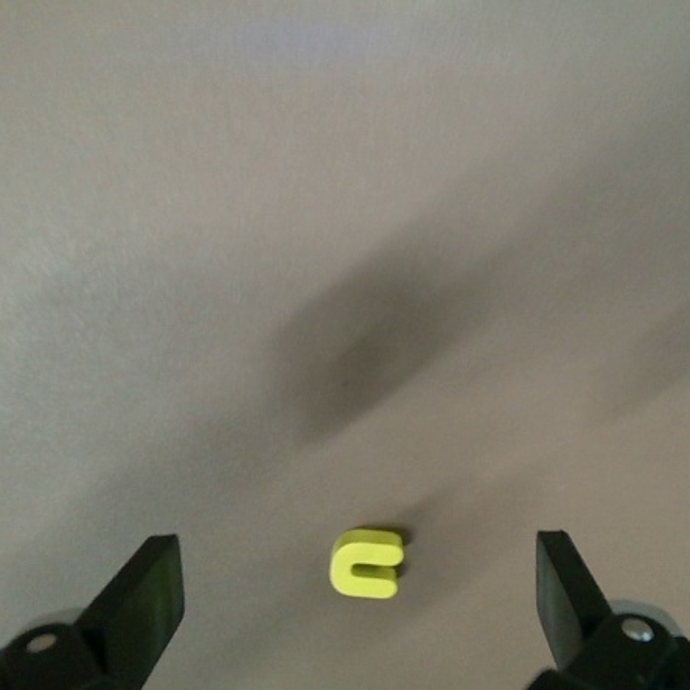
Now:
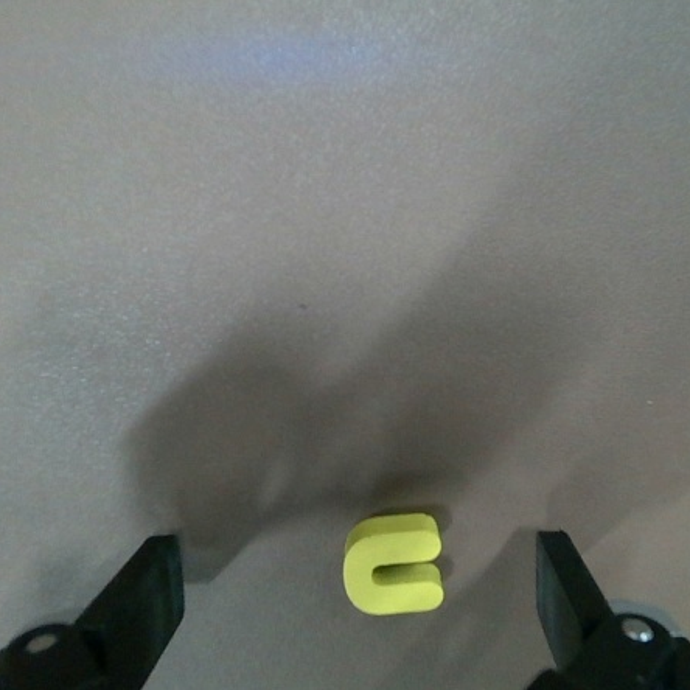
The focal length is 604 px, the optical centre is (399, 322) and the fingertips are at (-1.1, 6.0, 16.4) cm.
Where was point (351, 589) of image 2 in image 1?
[334, 578]
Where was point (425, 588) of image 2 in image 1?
[384, 583]
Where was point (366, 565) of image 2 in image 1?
[347, 562]
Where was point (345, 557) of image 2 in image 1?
[333, 556]
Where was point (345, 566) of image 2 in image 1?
[333, 562]
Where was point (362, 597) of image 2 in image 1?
[341, 583]
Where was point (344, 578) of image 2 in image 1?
[330, 568]
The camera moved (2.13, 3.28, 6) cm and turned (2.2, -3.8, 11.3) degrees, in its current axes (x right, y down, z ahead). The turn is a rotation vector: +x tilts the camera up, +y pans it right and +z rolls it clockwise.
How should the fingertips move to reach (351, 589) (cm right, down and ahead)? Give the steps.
Match in image 1: (334, 578)
Lens distortion: small
Without the rotation = (334, 578) rotated by (-2.2, 3.8, -11.3) degrees = (428, 609)
Shift in x = 428 − 351 = 77 px
Pixels from centre = 428 − 399 = 29 px
Depth = (focal length × move right − pixels from centre × move ahead) ÷ shift = (604 × 2.13 − 29 × 6) ÷ 77 = (1286.52 − 174) ÷ 77 = 1112.52 ÷ 77 = 14.4 cm
Right of the camera = (x − centre x) × depth ÷ focal length = (351 − 399) × 14.4 ÷ 604 = -1.1 cm
Down from the camera = (y − centre y) × depth ÷ focal length = (589 − 322) × 14.4 ÷ 604 = 6.4 cm
Offset = (right, down, depth) − fingertips = (-1.1, 6.4, 14.4) − (-1.1, 6.0, 16.4) = (0.0, 0.4, -2.0) cm
If I closed now, would that point be between the fingertips? yes
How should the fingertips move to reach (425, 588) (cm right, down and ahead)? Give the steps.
Match in image 1: (384, 583)
Lens distortion: small
Without the rotation = (384, 583) rotated by (-2.2, 3.8, -11.3) degrees = (479, 606)
Shift in x = 479 − 425 = 54 px
Pixels from centre = 479 − 399 = 80 px
Depth = (focal length × move right − pixels from centre × move ahead) ÷ shift = (604 × 2.13 − 80 × 6) ÷ 54 = (1286.52 − 480) ÷ 54 = 806.52 ÷ 54 = 14.9 cm
Right of the camera = (x − centre x) × depth ÷ focal length = (425 − 399) × 14.9 ÷ 604 = 0.6 cm
Down from the camera = (y − centre y) × depth ÷ focal length = (588 − 322) × 14.9 ÷ 604 = 6.6 cm
Offset = (right, down, depth) − fingertips = (0.6, 6.6, 14.9) − (-1.1, 6.0, 16.4) = (1.7, 0.6, -1.5) cm
If I closed now, would that point be between the fingertips? yes
